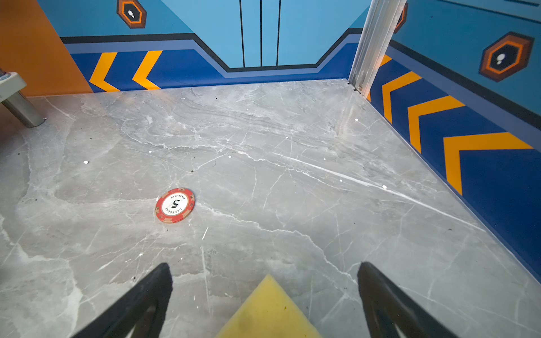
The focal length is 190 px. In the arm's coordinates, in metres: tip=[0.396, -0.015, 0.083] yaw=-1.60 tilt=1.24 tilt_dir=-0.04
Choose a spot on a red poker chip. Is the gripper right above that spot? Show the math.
Red poker chip: pixel (175, 204)
Where the gripper would land: (262, 297)
Offset right in the picture ~ -0.093 m
Offset up in the picture ~ 0.084 m
Picture right, in the arm's axes = (cos(yaw), sin(yaw)) = (cos(-1.60), sin(-1.60)) = (-0.029, -1.000)
Picture up, in the arm's axes = (-sin(yaw), cos(yaw)) = (1.000, -0.029)
Move = offset right * picture right + offset up * picture up = -0.093 * (-0.029, -1.000) + 0.084 * (1.000, -0.029) = (0.087, 0.091) m
Target = tip + move = (0.396, -0.015) + (0.087, 0.091) = (0.483, 0.076) m
Length of the move = sqrt(0.087**2 + 0.091**2) = 0.126 m
Lined up (within 0.02 m)? 0.126 >= 0.02, so no
